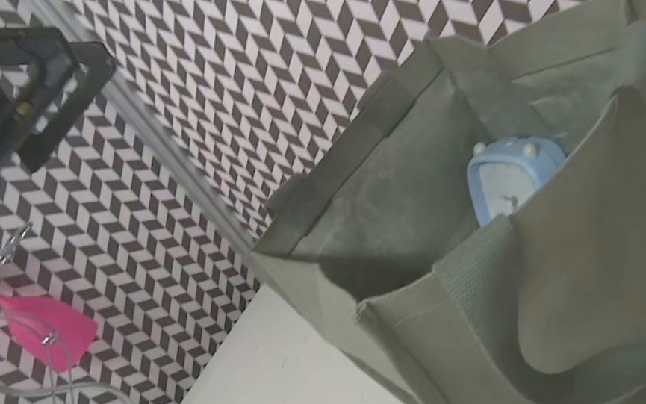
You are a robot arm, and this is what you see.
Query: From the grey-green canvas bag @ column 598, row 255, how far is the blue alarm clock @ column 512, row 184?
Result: It's about 15.4 centimetres.
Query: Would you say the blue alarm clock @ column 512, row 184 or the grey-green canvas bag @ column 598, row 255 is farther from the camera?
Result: I'd go with the blue alarm clock.
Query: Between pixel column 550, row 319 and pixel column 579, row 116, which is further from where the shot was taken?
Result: The farther one is pixel column 579, row 116.
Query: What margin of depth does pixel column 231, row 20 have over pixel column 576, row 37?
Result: It's 32.2 centimetres farther away.
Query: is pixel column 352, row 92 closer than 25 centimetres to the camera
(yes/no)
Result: no
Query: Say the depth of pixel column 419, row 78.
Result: It's roughly 41.7 centimetres from the lens.
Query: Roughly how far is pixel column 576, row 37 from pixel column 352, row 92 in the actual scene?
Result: ~31.8 centimetres
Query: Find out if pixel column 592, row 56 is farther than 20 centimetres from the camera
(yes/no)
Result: yes
